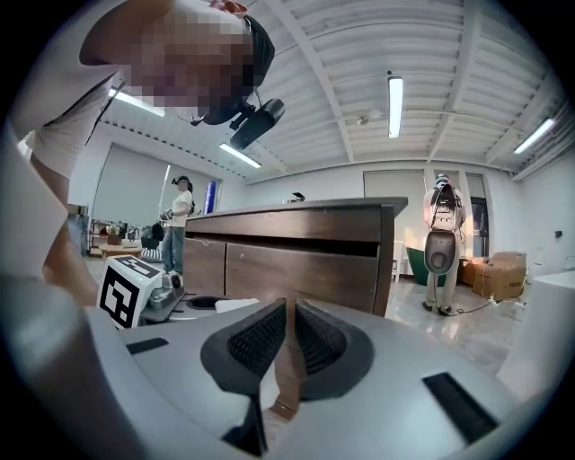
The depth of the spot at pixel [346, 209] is 0.21 metres.
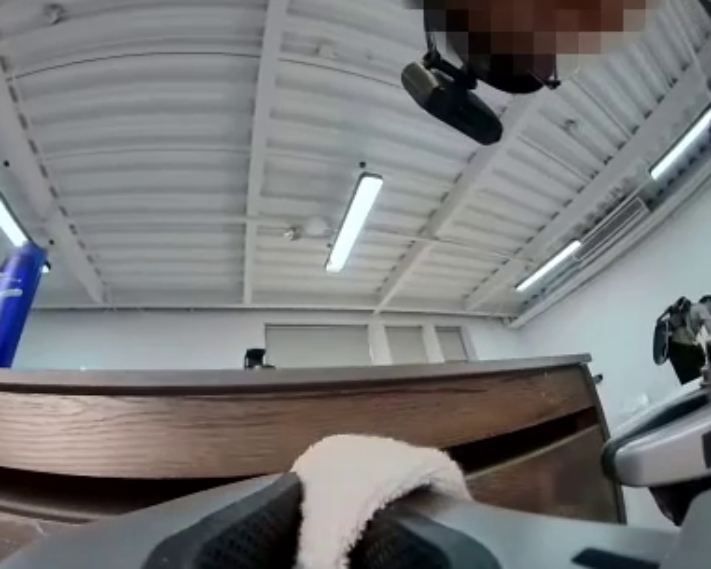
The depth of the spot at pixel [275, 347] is 3.72 metres.
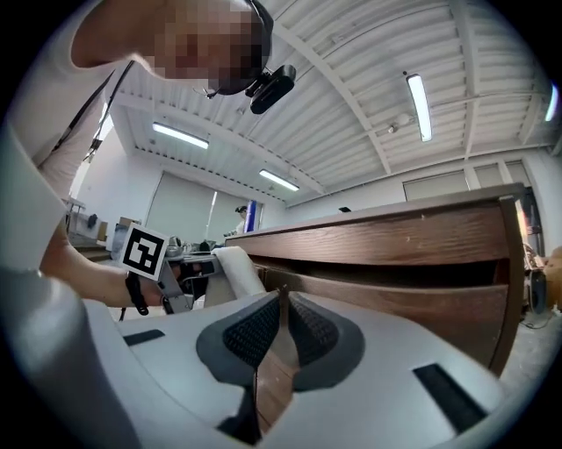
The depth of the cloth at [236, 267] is 0.21 metres.
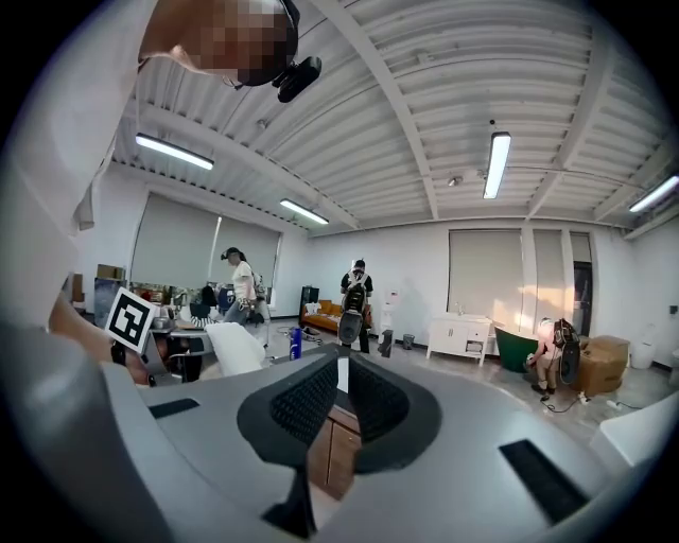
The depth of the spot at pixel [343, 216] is 3.70 metres.
